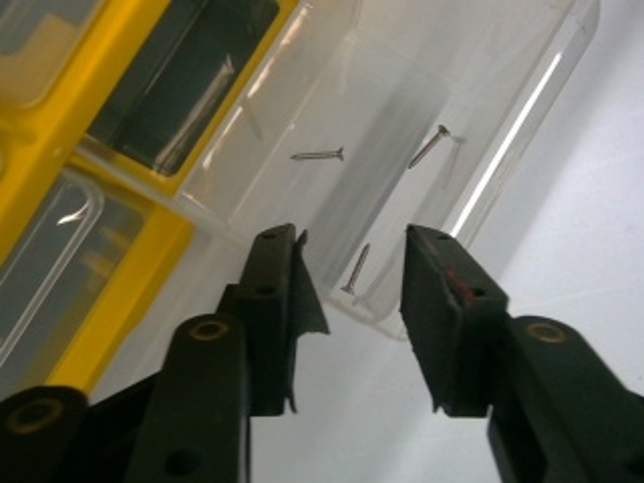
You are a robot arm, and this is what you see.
Which one's further back, pixel (548, 449) or pixel (125, 198)? Answer in a sentence.
Pixel (125, 198) is the more distant one.

hey which is further back, pixel (137, 218) or pixel (399, 109)
Tell me briefly.
Pixel (399, 109), by depth.

Depth to pixel (558, 236), please. Tell me briefly.
22.5 cm or so.

Estimate the distance from the camera to pixel (222, 77). Tell me briefly.
Roughly 20.4 cm.

distance camera pixel (594, 270)
Tell me briefly.
Around 22.3 cm.

Distance from pixel (548, 449) to pixel (558, 236)? Tell me briefly.
19.3 cm or so.

